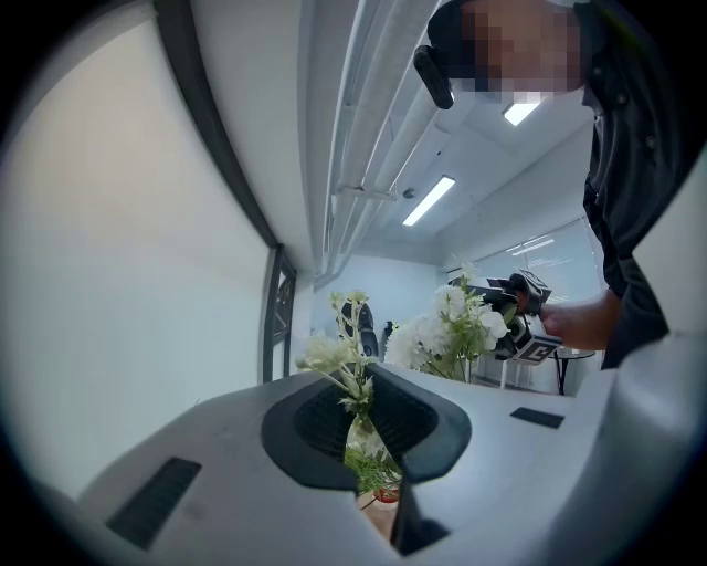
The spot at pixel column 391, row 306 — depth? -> 336.7 cm
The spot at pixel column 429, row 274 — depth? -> 371.1 cm
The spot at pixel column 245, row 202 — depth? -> 75.5 cm
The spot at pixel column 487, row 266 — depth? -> 269.4 cm
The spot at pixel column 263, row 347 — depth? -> 123.1 cm
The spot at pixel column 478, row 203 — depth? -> 262.4 cm
